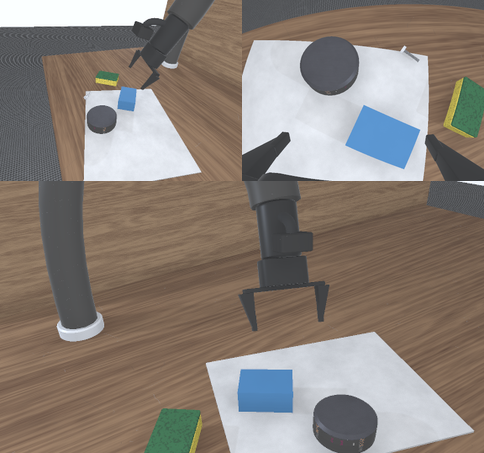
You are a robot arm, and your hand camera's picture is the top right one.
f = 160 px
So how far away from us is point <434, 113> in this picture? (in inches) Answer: 9.7
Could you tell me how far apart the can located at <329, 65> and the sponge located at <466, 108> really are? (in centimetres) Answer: 21.7
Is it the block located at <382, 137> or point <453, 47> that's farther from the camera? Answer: point <453, 47>
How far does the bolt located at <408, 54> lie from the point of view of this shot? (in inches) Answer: 10.1
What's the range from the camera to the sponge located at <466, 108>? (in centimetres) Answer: 21.9
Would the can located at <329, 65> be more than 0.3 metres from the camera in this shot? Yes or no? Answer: No.
